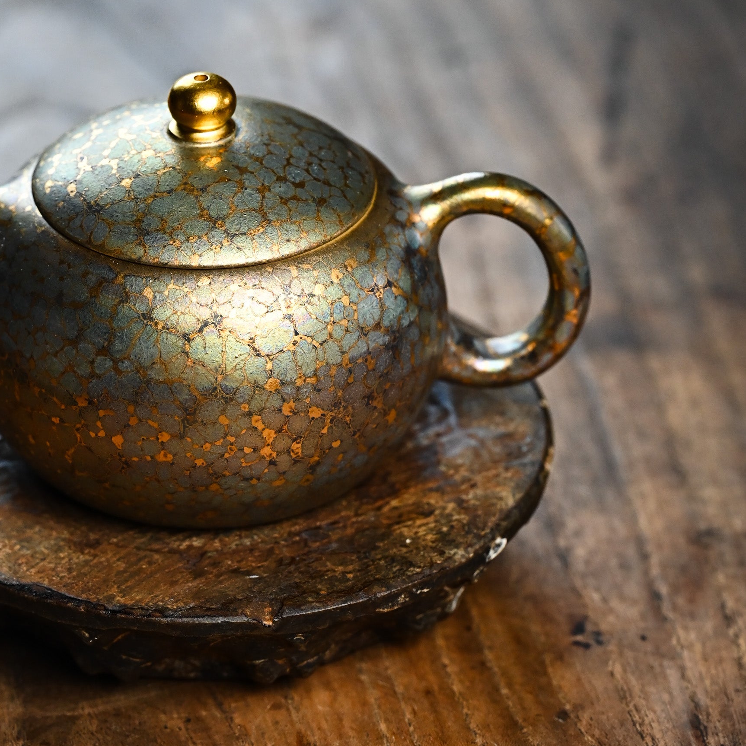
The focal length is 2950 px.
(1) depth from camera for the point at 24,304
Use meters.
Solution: The camera is 0.61 m from the point at 24,304.
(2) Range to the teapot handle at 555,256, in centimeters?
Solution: Approximately 62 cm.
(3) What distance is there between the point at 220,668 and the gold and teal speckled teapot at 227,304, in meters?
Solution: Estimated: 0.08 m.
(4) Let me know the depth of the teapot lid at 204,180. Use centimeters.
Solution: About 60 cm from the camera.
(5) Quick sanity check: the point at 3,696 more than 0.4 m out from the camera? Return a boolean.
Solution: True
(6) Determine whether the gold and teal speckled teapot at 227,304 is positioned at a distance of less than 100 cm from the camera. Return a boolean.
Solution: True
